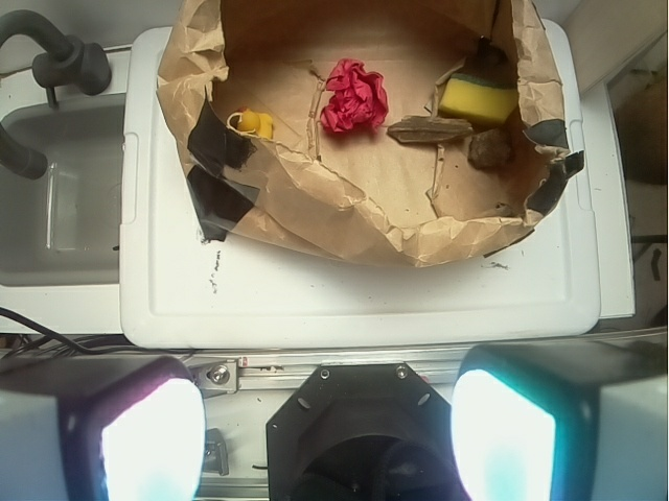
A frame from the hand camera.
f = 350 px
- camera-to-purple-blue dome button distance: purple-blue dome button not found
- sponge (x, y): x=478, y=101
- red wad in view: yes
